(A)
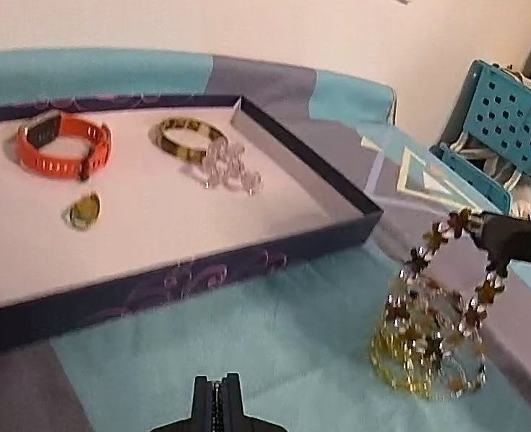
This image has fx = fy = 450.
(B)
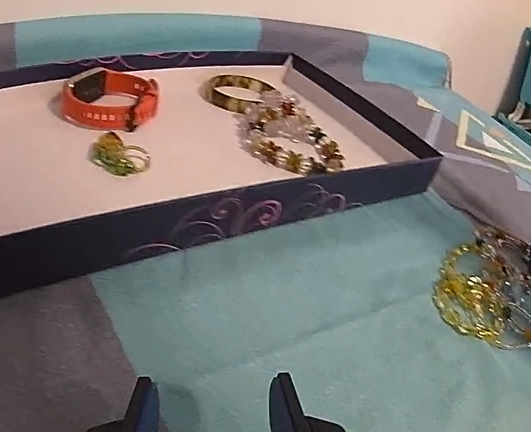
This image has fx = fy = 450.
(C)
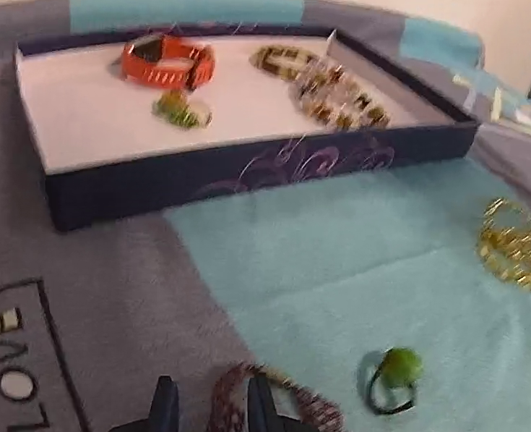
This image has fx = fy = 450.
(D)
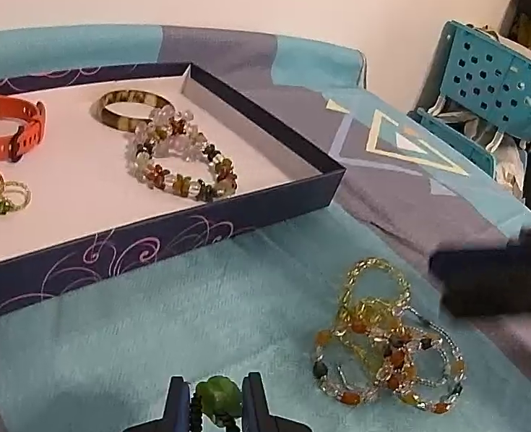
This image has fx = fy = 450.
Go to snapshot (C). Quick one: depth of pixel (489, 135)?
Seen from the camera, pixel (489, 135) lies at a depth of 37.1 cm.
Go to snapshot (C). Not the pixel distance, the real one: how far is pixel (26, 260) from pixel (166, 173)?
The estimated distance from pixel (166, 173) to pixel (26, 260) is 7.0 cm.
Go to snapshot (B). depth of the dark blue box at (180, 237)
From where the picture was taken, the dark blue box at (180, 237) is about 19.7 cm away.
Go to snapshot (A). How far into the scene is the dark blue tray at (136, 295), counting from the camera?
The dark blue tray at (136, 295) lies at roughly 20.0 cm from the camera.
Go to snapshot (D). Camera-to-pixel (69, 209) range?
Looking through the camera, pixel (69, 209) is about 22.5 cm away.
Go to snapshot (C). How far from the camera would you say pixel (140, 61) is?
Pixel (140, 61) is at a depth of 28.5 cm.
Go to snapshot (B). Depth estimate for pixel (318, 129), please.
Pixel (318, 129) sits 31.7 cm from the camera.
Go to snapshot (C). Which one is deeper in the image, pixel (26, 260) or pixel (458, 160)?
Of pixel (458, 160) and pixel (26, 260), the one farther from the camera is pixel (458, 160).
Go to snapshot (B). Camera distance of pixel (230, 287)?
Seen from the camera, pixel (230, 287) lies at a depth of 19.3 cm.
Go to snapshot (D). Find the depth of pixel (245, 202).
The camera is separated from pixel (245, 202) by 23.7 cm.
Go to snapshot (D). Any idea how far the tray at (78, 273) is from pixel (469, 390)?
Straight-line distance, the tray at (78, 273) to pixel (469, 390): 20.9 cm.
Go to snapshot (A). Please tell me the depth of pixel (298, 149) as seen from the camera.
Along the camera's viewing axis, pixel (298, 149) is 38.1 cm out.
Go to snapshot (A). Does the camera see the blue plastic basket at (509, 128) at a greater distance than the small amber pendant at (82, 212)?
Yes.
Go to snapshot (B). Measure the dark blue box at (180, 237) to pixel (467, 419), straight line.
The real-world distance between the dark blue box at (180, 237) and pixel (467, 419) is approximately 15.3 cm.
